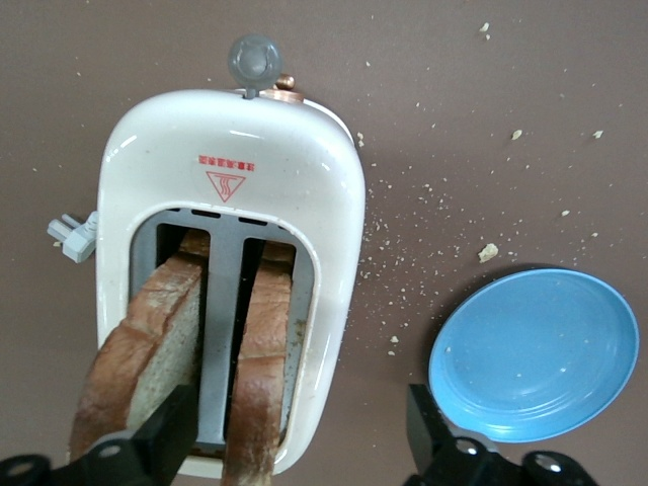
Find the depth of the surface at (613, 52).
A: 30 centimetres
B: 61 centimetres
A: 30 centimetres
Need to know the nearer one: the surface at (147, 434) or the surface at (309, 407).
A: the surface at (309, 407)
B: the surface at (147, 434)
B: the surface at (147, 434)
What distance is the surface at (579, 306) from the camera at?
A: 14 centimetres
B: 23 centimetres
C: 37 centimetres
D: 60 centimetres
C: 37 centimetres
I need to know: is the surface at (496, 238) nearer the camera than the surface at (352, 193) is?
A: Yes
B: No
B: No
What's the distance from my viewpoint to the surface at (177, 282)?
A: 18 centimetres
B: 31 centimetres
A: 18 centimetres
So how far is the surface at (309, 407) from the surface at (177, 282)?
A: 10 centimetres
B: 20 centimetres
A: 10 centimetres
